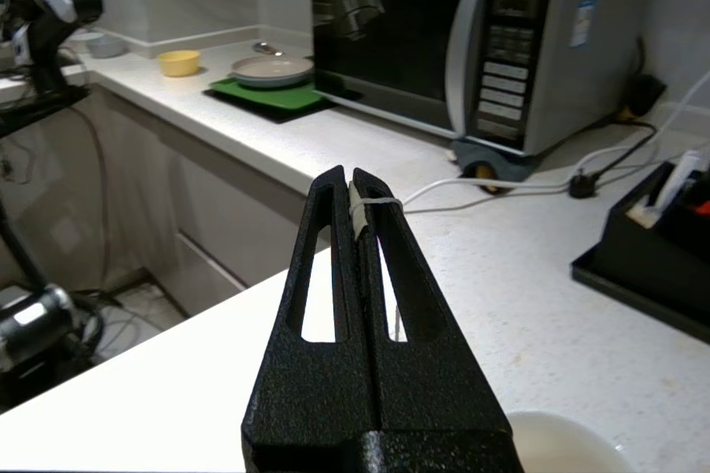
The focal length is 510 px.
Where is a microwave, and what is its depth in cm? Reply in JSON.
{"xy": [475, 54], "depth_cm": 73.0}
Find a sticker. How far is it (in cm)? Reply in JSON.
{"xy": [580, 23], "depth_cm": 69.3}
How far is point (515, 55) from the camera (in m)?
0.69
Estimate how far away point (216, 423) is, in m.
0.41
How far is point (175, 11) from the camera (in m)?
1.50
